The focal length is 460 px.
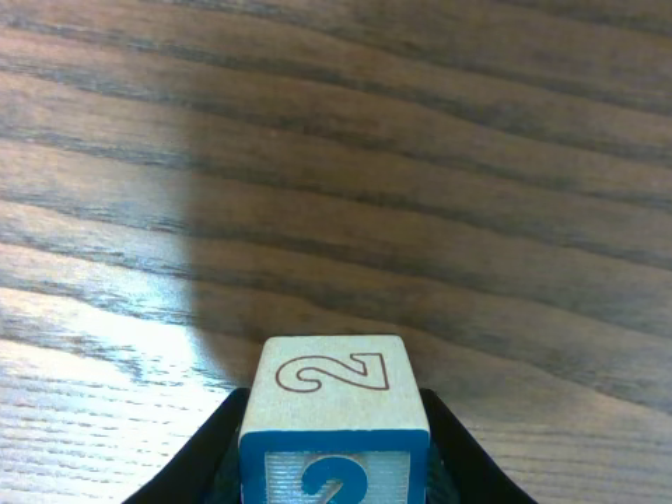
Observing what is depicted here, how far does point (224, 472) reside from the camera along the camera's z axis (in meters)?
0.068

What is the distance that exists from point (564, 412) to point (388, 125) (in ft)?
0.254

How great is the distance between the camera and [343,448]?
0.071m

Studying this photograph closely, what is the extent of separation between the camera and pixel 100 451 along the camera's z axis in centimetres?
10.5

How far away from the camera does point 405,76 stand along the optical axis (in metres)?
0.083

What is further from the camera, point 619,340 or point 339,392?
point 619,340

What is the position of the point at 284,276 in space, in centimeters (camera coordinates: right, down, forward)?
(-1.1, 0.5, 9.3)

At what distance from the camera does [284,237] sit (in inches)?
3.58

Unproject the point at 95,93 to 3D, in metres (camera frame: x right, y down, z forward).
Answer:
(-0.044, -0.029, 0.082)

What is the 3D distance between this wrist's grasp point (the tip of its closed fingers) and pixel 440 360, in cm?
2.7

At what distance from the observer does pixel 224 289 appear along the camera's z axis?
0.094m

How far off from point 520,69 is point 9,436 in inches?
5.29

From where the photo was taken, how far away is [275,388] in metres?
0.081

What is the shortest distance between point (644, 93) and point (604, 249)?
0.101ft

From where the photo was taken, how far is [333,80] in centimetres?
8.2

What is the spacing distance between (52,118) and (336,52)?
54mm

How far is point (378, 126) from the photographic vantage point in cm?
8.5

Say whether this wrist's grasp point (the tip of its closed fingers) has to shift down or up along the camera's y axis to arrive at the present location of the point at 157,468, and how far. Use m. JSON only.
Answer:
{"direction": "down", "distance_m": 0.017}

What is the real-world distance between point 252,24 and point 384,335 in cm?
6.6

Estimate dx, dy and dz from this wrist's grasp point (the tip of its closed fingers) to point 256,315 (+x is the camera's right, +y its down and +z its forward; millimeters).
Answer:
(-15, -20, 0)

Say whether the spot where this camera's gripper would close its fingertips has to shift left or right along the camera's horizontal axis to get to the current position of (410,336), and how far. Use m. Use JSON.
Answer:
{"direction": "right", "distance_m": 0.018}

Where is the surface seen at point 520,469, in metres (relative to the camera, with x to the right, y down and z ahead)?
(0.045, 0.053, 0.110)
